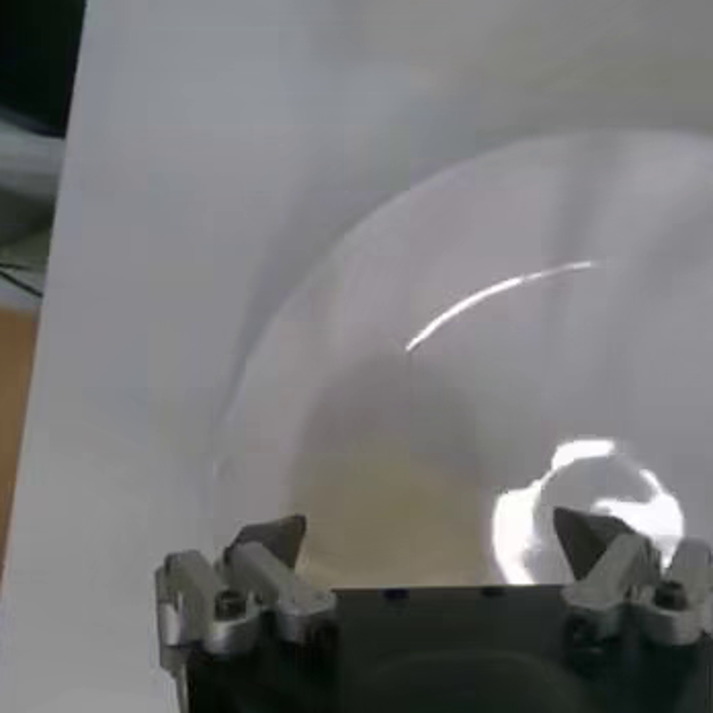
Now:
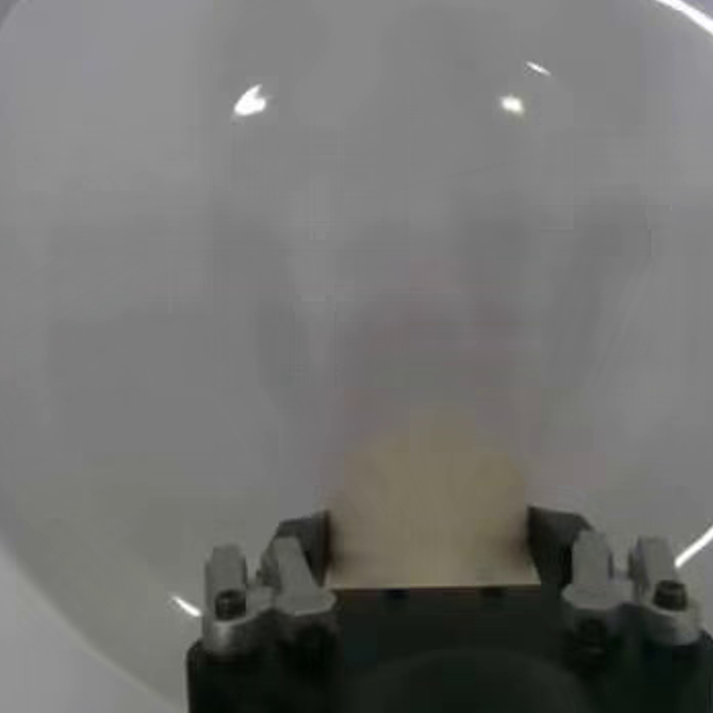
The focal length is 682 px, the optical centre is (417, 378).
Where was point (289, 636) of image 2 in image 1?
on the gripper
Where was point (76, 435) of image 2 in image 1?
hidden
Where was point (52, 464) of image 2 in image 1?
hidden
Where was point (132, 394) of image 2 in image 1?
hidden
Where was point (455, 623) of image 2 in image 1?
on the gripper
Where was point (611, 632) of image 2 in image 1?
on the gripper
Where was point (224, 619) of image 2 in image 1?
on the gripper
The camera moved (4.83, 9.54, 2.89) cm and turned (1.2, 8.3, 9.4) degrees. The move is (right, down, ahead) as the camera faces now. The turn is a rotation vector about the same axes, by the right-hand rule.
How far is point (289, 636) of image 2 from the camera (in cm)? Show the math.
Same point in image 1: it moves with the camera, so can't triangulate
Estimated depth ≈ 14.2 cm
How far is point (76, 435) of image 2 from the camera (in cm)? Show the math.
Same point in image 1: hidden, so can't triangulate
Estimated depth ≈ 23.2 cm
